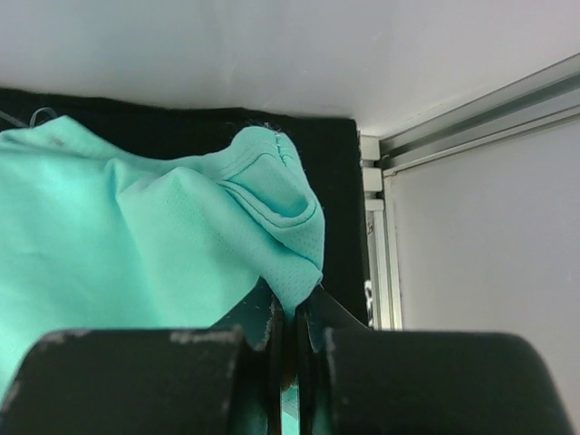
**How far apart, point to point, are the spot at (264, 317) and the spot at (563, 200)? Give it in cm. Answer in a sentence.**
The segment joining the spot at (264, 317) and the spot at (563, 200) has a length of 22.2 centimeters.

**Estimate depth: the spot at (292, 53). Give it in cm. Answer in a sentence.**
Seen from the camera, the spot at (292, 53) lies at a depth of 18.1 centimeters.

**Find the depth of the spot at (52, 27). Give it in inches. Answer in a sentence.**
The spot at (52, 27) lies at roughly 5.9 inches from the camera.

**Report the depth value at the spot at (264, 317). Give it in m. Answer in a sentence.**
Measured from the camera, the spot at (264, 317) is 0.087 meters away.

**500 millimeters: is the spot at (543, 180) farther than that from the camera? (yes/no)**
no

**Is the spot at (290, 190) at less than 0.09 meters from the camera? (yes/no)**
no

